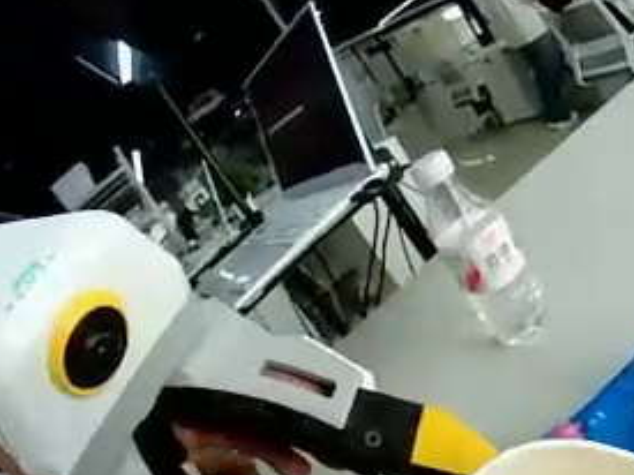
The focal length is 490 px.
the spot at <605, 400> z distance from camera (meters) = 0.24
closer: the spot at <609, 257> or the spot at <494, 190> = spot at <609, 257>
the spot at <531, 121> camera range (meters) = 3.90
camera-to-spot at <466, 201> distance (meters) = 0.36
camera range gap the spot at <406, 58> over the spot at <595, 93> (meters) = 2.00
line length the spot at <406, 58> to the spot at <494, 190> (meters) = 2.63
